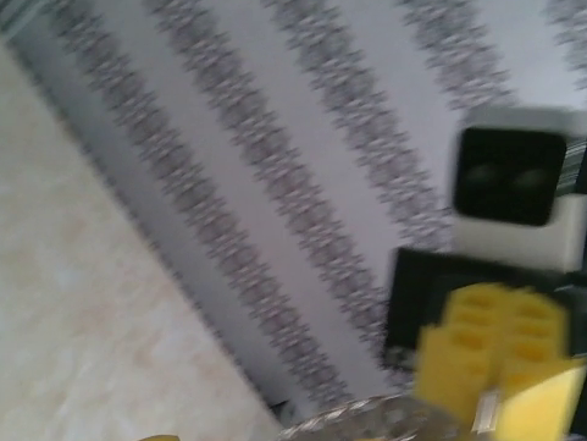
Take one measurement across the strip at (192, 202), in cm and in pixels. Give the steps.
True size: about 7.0 cm
Edge pixels: (179, 212), (215, 187)
Size in the image = sqrt((215 - 179)^2 + (212 - 187)^2) = 44 px
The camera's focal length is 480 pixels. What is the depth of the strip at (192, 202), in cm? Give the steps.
Depth = focal length * true size / size in the image = 480 * 7.0 / 44 = 76.4 cm
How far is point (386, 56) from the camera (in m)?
0.607
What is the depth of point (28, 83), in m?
0.632
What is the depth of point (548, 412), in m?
0.153
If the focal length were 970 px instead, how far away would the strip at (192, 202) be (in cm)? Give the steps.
Depth = focal length * true size / size in the image = 970 * 7.0 / 44 = 154.3 cm
